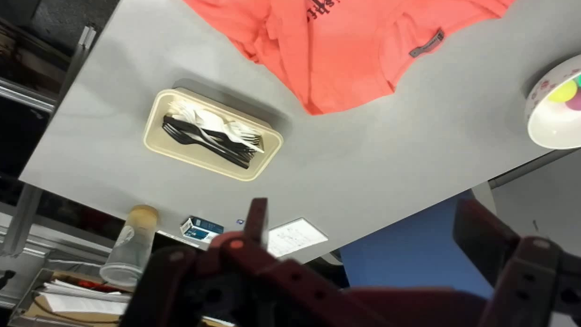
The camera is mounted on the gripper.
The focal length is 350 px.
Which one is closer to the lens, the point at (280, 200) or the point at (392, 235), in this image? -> The point at (280, 200), by the look of it.
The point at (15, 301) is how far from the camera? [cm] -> Looks like 112.9 cm.
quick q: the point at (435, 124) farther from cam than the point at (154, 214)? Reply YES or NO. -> NO
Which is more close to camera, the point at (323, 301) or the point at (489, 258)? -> That would be the point at (323, 301).
